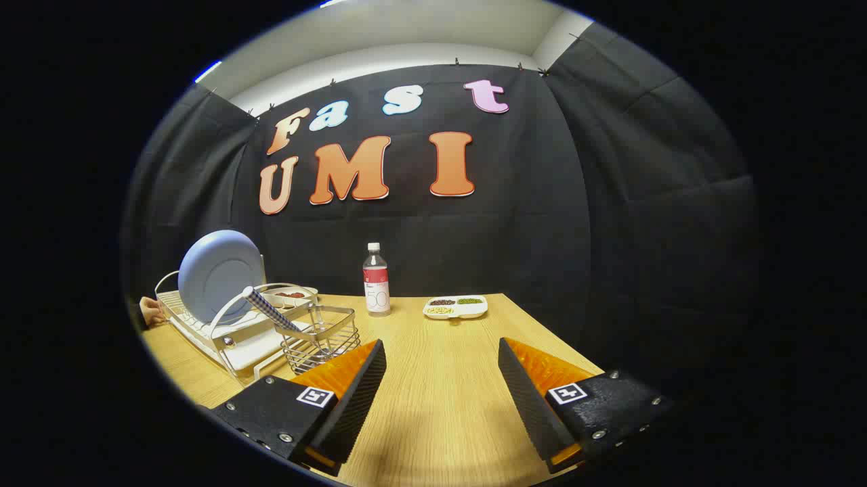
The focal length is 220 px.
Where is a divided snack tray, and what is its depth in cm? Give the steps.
Location: (455, 306)
Edge pixels: (422, 309), (487, 306)
Span in the image = √((487 - 422)² + (309 - 306)²) = 65 px
Physical span ≈ 14.9 cm
Distance from the camera = focal length · physical span / span in the image = 220 · 14.9 / 65 = 50.4 cm
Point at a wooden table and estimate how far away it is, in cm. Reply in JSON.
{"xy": [433, 405], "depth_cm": 16.3}
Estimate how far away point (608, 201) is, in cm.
56.5
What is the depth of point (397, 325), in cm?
42.0
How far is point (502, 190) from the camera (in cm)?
73.3
